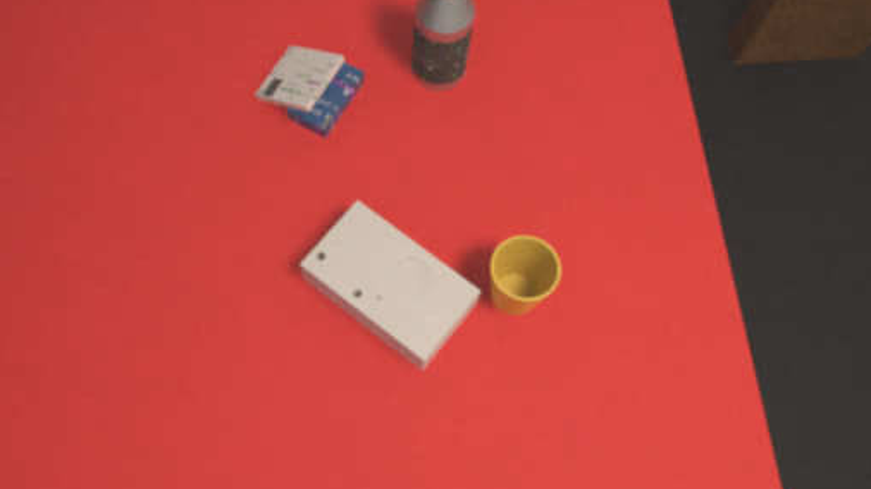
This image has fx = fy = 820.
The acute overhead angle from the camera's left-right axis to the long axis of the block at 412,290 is 38°.
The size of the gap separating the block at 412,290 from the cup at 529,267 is 1.3 cm.
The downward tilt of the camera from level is 67°.
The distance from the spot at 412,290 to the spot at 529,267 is 13.5 cm.
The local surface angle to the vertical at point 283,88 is 67°.
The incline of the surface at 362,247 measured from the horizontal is 0°.
